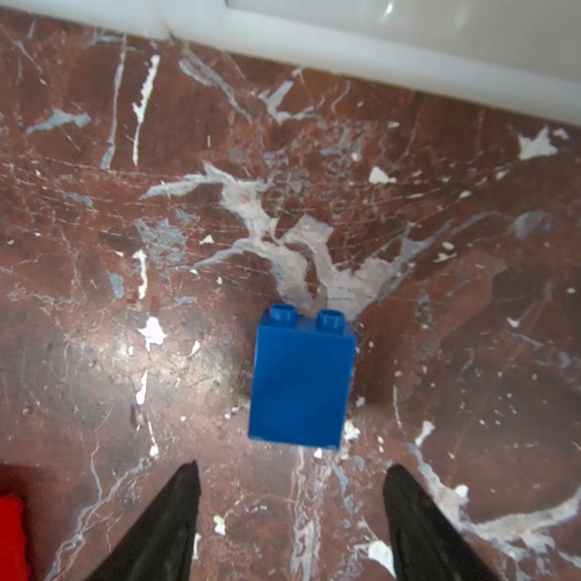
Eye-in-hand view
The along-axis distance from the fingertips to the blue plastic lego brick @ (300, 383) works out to 20 mm.
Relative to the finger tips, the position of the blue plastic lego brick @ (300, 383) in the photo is higher.
